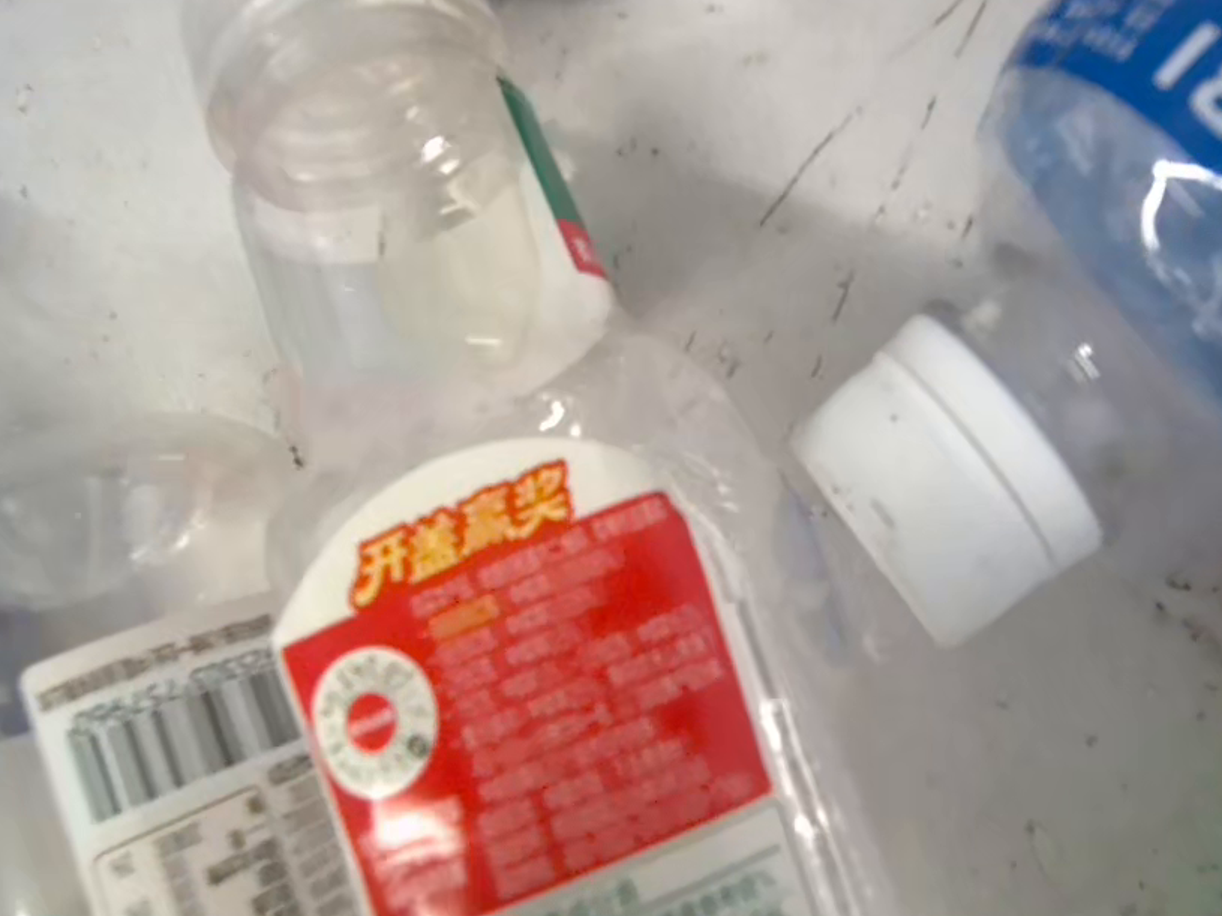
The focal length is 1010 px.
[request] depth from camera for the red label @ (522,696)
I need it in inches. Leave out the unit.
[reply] 4
